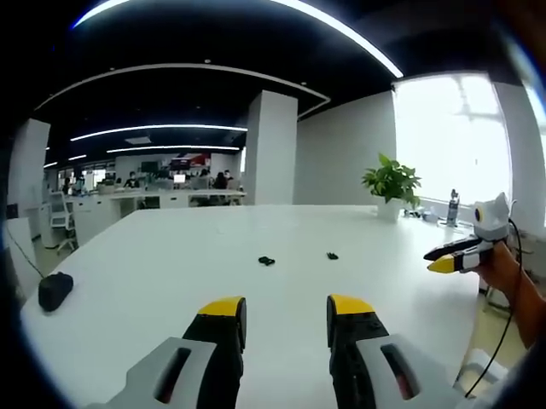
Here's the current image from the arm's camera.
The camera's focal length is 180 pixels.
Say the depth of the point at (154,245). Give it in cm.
36.5

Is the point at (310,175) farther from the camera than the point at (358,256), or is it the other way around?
point at (310,175)

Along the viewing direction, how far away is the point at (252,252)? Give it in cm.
39.1

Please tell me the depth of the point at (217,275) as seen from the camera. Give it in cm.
27.8

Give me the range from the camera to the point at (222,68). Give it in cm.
187.0

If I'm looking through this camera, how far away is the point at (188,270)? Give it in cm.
28.1

